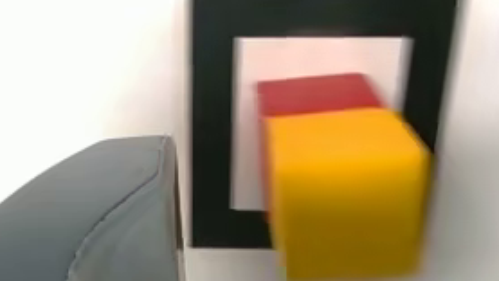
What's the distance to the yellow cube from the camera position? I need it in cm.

19.2 centimeters

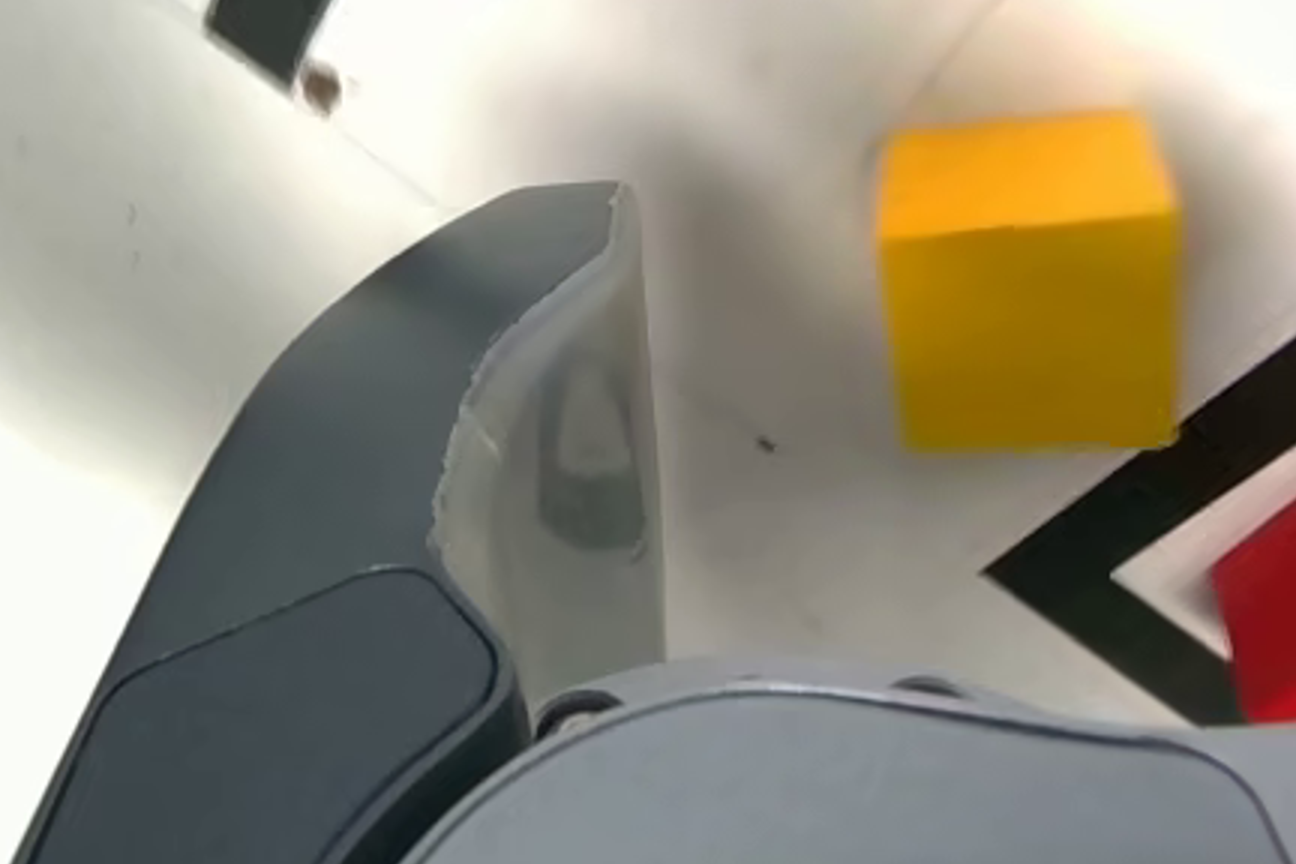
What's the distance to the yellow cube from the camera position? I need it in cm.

16.0 centimeters

